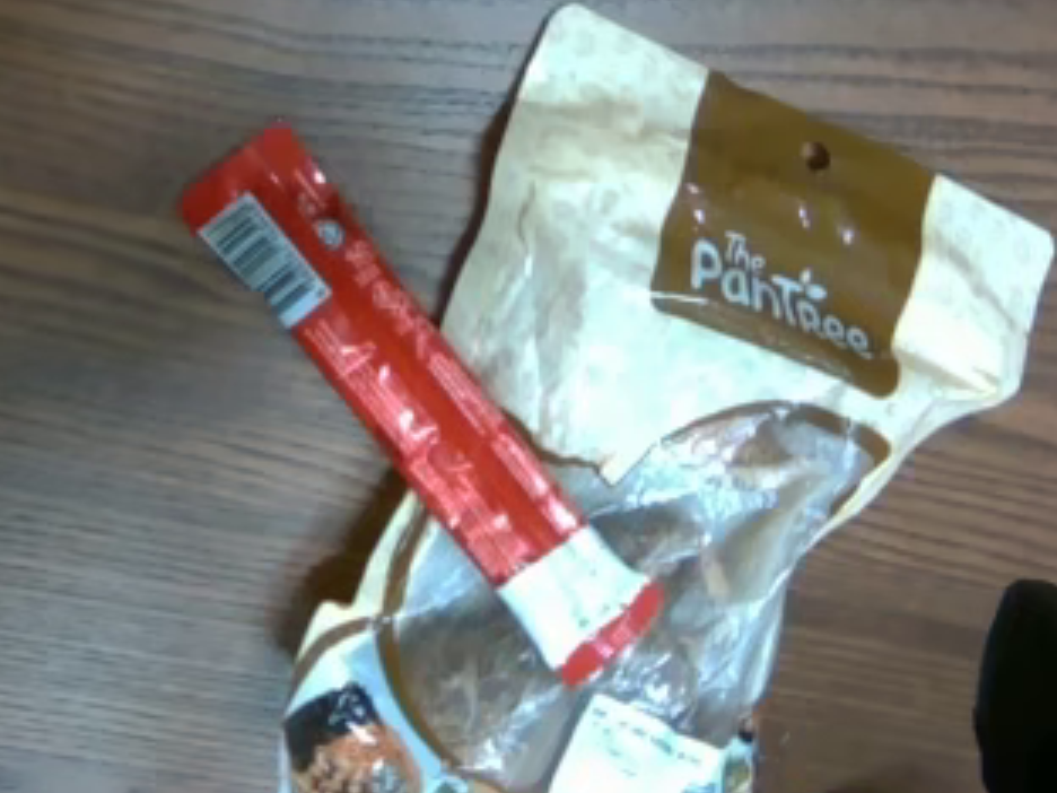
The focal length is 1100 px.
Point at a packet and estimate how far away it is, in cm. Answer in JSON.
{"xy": [747, 299], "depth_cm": 26.1}
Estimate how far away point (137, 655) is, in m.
0.295
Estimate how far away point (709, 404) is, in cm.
26.8
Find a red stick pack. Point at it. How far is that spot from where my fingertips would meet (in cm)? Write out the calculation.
Where the fingertips would meet: pixel (367, 642), depth: about 9.5 cm
Red stick pack: pixel (272, 218), depth: about 26.4 cm
Ahead = object depth - fingertip depth = 26.4 - 9.5 = 16.9 cm
Right of the fingertips: about -2.4 cm
Down from the fingertips: about -4.2 cm
Total distance = sqrt(ahead^2 + right^2 + down^2) = sqrt(16.9^2 + (-2.4)^2 + (-4.2)^2) = 17.6 cm
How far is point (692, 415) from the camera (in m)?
0.269
